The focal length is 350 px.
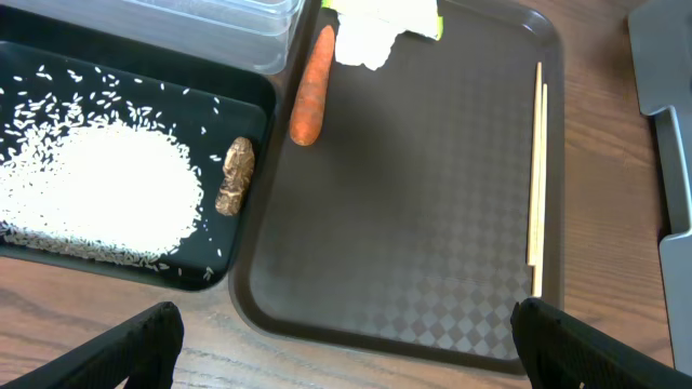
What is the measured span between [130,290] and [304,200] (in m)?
0.16

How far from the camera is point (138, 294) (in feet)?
0.91

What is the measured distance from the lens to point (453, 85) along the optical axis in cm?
38.3

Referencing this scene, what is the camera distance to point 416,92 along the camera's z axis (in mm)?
372

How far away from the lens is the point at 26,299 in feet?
0.86

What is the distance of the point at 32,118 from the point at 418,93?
355 millimetres

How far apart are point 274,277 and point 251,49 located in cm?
20.5

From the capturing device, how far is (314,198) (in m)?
0.32

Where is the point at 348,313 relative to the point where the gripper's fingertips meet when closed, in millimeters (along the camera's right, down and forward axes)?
(1, 68, 206)

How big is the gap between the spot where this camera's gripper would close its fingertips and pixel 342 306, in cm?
21.6

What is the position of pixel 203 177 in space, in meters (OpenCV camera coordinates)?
(-0.127, -0.015, 0.308)

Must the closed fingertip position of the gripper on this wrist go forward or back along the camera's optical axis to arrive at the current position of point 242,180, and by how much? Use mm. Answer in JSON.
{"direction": "forward", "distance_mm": 197}

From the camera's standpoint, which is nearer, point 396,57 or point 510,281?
point 510,281

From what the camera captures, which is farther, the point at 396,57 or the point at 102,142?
the point at 396,57

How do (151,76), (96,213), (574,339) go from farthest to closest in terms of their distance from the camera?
(151,76) → (96,213) → (574,339)

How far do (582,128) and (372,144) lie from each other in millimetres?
253

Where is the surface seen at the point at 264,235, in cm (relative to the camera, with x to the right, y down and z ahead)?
(-7.3, 3.5, 30.6)

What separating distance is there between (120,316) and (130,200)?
0.304ft

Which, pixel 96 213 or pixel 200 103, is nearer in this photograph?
pixel 96 213

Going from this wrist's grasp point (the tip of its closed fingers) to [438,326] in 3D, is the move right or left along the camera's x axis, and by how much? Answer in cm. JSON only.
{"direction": "right", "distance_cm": 8.1}

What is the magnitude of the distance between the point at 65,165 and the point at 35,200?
0.113 ft

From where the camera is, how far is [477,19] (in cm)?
41.5

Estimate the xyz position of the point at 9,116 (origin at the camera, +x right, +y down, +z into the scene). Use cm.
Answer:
(-28.7, -6.7, 29.4)

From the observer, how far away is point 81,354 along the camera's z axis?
2.53 inches

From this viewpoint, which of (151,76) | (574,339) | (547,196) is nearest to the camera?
(574,339)

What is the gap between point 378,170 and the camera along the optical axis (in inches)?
13.42

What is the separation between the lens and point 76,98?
30.8 centimetres
